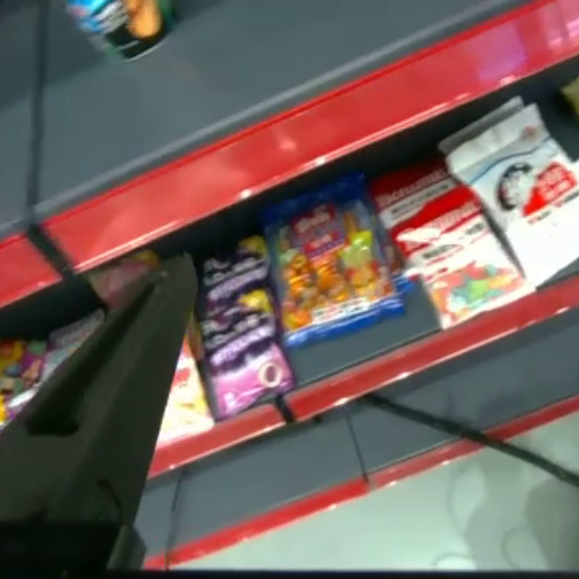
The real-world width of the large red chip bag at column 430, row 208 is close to 11.4 cm.
